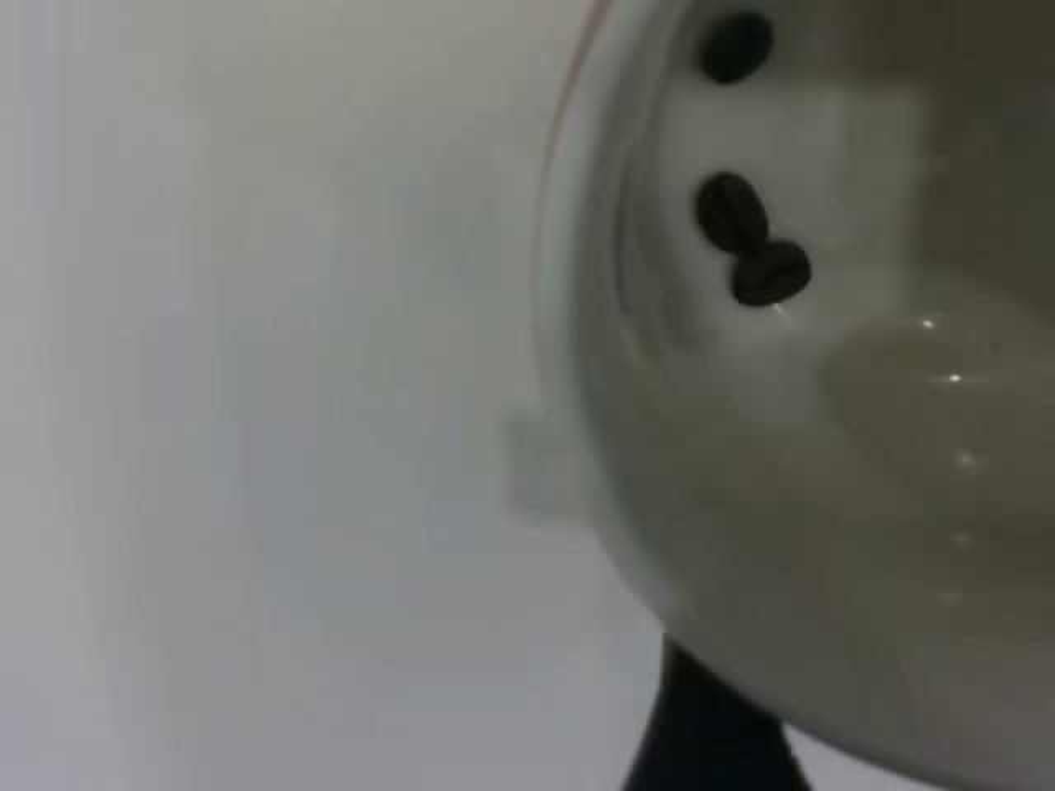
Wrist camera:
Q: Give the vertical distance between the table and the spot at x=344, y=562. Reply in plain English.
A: It's 0.0 inches up.
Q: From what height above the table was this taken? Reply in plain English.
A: It's 6.7 inches up.
